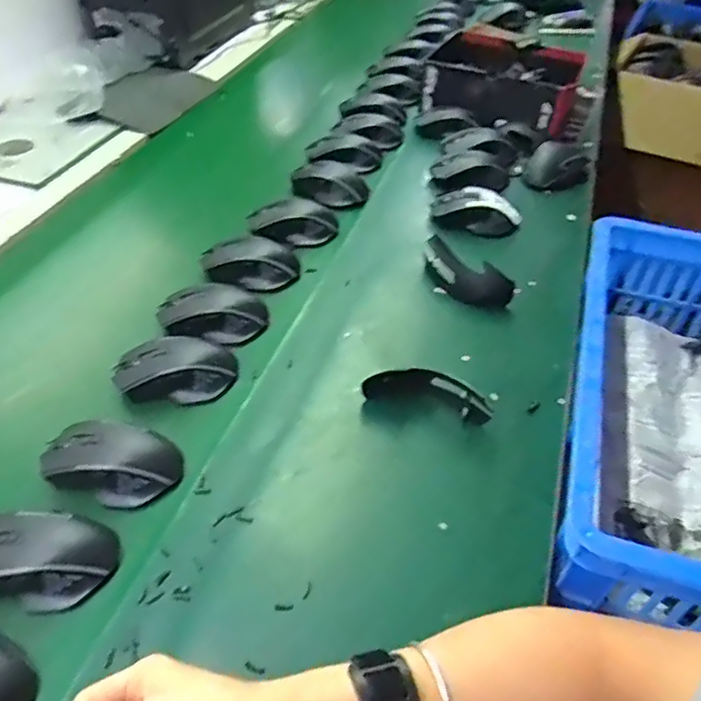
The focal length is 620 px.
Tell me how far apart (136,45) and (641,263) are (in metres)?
1.009

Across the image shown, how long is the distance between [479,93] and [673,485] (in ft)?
2.327

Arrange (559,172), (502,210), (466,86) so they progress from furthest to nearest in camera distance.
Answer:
1. (466,86)
2. (559,172)
3. (502,210)

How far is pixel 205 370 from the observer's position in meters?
0.600

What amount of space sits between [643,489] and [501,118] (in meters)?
0.676

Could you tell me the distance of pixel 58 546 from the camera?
470mm

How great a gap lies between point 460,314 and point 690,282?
31.1 cm

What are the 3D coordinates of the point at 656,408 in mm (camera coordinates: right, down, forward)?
(349, 66, 708)

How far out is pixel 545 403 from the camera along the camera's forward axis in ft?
2.028

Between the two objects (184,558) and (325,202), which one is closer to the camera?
(184,558)

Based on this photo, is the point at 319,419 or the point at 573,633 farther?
the point at 319,419

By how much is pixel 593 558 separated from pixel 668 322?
49.0cm

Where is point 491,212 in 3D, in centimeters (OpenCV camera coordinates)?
(18.8, -18.4, 82.7)

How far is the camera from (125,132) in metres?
1.001

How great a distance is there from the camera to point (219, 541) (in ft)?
1.634

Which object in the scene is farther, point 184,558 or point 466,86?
point 466,86

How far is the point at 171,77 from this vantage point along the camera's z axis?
1.135 meters

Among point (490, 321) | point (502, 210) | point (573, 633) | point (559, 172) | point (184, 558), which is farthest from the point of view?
point (559, 172)

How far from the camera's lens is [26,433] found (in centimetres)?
82.3

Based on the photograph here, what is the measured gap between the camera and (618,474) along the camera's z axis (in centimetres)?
63.9

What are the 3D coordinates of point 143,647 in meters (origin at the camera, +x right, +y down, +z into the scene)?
(-0.145, 0.209, 0.435)

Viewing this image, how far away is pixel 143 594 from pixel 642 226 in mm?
667

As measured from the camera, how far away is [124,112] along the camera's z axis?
1.032 meters
